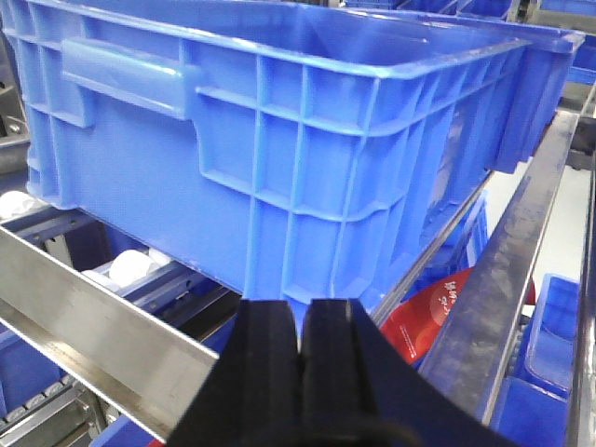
Depth of point column 449, row 207 from the viewer (centimetres)? Answer: 45.8 cm
Which would the camera see as farther away: point column 60, row 267 or point column 324, row 128? Answer: point column 60, row 267
Which one is deeper in the image, point column 128, row 350 or point column 43, row 325? Answer: point column 43, row 325
Tell me the distance between the camera and point column 225, row 429. (Unit: centimetres) Answer: 6.9 cm
From this vantage point, how far off is point column 545, row 213 (centimetres)? Answer: 44.6 cm
Please estimate how far point column 60, row 267 lies from point column 225, row 429. (Unit: centimetres) Answer: 25.9 cm
